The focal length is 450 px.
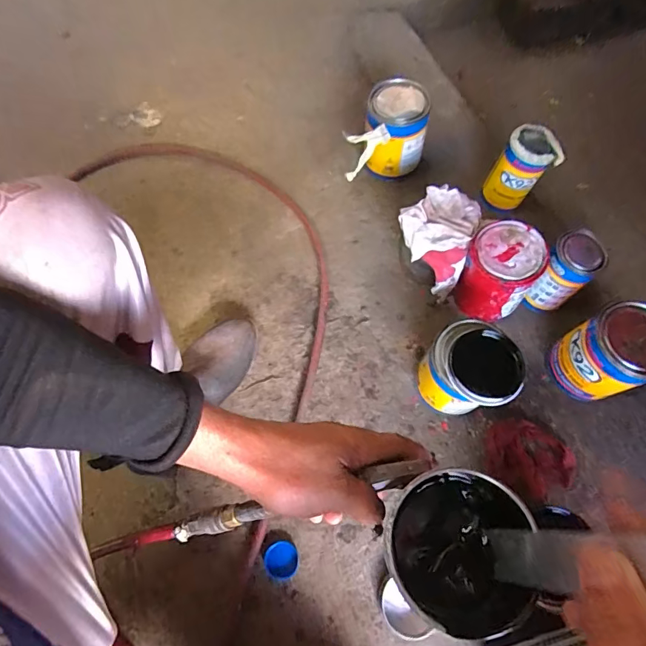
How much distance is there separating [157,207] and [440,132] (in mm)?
562

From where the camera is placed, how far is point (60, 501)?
33.2cm

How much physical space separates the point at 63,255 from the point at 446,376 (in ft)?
1.442

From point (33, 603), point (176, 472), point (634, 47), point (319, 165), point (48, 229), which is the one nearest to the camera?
point (48, 229)

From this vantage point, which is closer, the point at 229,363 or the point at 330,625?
the point at 330,625

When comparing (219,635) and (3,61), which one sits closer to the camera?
(219,635)

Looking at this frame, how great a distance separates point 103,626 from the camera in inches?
13.72

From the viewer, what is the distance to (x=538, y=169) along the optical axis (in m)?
0.721

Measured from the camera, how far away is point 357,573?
60.5 centimetres

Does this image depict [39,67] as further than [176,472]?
Yes

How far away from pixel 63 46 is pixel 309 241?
0.809m

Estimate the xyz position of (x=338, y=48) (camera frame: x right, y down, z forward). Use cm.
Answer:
(3.5, -61.8, 102.3)

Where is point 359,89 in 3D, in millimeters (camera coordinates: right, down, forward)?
(79, -512, 997)

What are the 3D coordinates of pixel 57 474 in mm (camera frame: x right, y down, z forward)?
(-192, 110, 328)

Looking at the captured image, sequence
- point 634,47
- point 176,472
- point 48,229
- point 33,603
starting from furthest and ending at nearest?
point 634,47
point 176,472
point 33,603
point 48,229

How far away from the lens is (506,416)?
687 mm

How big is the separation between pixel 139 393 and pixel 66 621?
8.21 inches

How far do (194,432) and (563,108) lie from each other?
1.234 metres

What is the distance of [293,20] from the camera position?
1.048 meters

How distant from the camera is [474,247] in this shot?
2.128 ft

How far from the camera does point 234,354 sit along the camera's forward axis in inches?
27.33

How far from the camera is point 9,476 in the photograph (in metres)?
0.309

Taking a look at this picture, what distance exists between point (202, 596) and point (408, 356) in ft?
1.441
